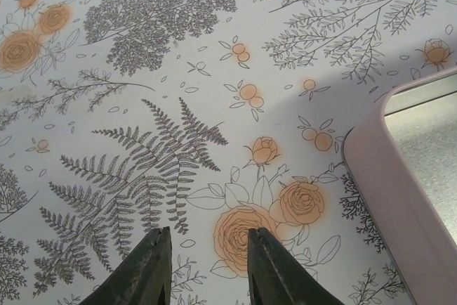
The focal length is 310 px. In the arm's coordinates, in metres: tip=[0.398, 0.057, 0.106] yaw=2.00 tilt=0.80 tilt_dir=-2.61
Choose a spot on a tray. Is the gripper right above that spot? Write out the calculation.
Tray: pixel (387, 178)
Going straight down, the gripper lands at: (227, 247)
Gap right in the picture ≈ 0.083 m
Gap up in the picture ≈ 0.030 m
Picture right, in the arm's axes = (cos(yaw), sin(yaw)) = (cos(2.00), sin(2.00)) = (-0.416, 0.909)
Picture up, in the arm's axes = (-sin(yaw), cos(yaw)) = (-0.909, -0.416)
Move = gap right × picture right + gap up × picture up = 0.083 × (-0.416, 0.909) + 0.030 × (-0.909, -0.416) = (-0.062, 0.063) m
Goal = tip + move = (0.398, 0.057) + (-0.062, 0.063) = (0.336, 0.120) m
Distance to move = √((-0.062)² + 0.063²) = 0.088 m
Lined up (within 0.02 m)? 0.088 ≥ 0.02, so no
